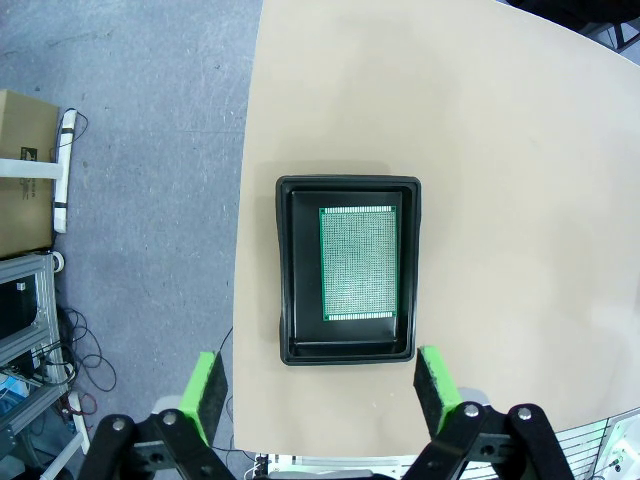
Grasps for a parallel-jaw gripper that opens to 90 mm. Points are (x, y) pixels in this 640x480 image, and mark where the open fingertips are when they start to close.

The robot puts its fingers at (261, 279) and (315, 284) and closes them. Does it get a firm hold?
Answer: Yes

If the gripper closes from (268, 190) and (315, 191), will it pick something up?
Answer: No

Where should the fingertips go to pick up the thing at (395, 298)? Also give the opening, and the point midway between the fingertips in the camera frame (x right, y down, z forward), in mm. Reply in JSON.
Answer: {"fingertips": [[351, 270], [421, 269]], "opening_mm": 75, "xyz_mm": [70, 25, 369]}

